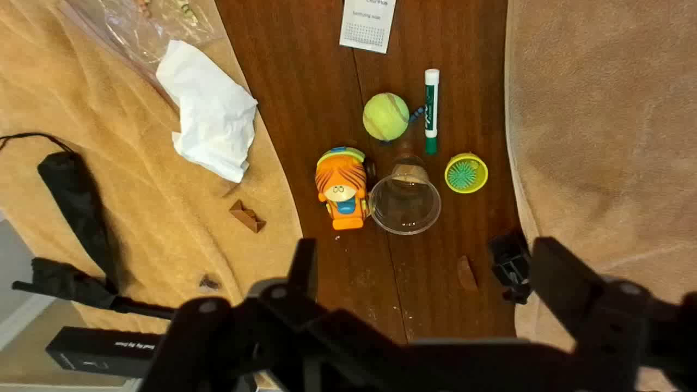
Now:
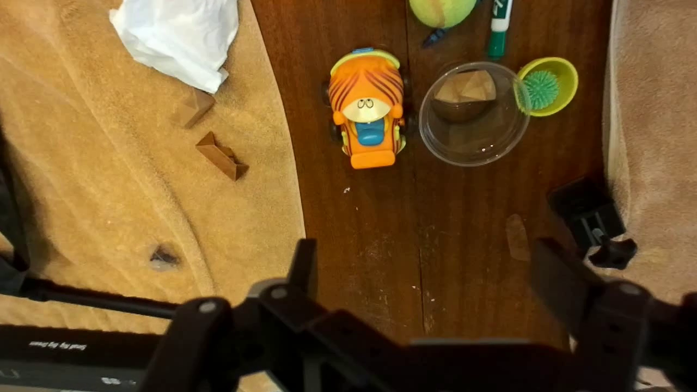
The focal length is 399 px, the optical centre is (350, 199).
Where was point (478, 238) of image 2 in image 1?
[439, 272]
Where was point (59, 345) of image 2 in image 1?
[135, 345]
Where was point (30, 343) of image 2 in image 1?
[116, 343]
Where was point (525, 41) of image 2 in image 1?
[452, 142]
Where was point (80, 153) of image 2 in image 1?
[152, 213]
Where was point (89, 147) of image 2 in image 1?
[157, 209]
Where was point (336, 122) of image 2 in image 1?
[320, 199]
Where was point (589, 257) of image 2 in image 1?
[502, 294]
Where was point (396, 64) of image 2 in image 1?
[360, 159]
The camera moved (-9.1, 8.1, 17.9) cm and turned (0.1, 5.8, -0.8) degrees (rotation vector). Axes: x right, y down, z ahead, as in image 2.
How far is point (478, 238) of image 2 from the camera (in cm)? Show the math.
Same point in image 1: (439, 272)
Lens distortion: small
Without the rotation = (439, 272) rotated by (-0.1, -5.8, 0.8) degrees = (396, 272)
Shift in x = 396 - 478 = -82 px
Pixels from centre = 396 - 350 = 46 px
Depth = (focal length × move right - pixels from centre × move ahead) / shift = (399 × (-9.1) - 46 × 17.9) / (-82) = (-3630.9 - 823.4) / (-82) = -4454.3 / (-82) = 54.3 cm
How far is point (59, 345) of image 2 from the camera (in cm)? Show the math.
Same point in image 1: (135, 345)
Lens distortion: small
Without the rotation = (135, 345) rotated by (-0.1, -5.8, 0.8) degrees = (77, 352)
Shift in x = 77 - 59 = 18 px
Pixels from centre = 77 - 350 = -273 px
Depth = (focal length × move right - pixels from centre × move ahead) / shift = (399 × (-9.1) - (-273) × 17.9) / 18 = (-3630.9 - (-4886.7)) / 18 = 1255.8 / 18 = 69.8 cm
